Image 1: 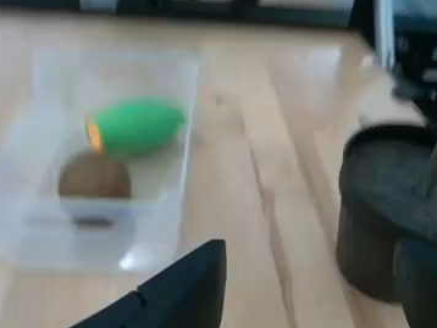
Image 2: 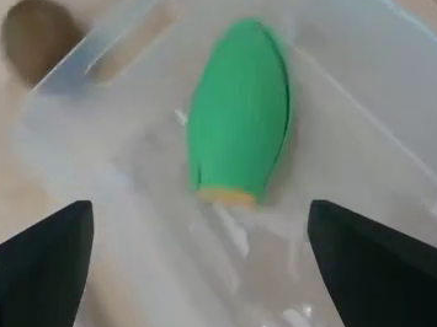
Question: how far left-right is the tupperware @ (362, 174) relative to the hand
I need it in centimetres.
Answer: 8.1 cm right

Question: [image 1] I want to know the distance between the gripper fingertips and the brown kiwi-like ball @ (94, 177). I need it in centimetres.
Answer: 23.3 cm

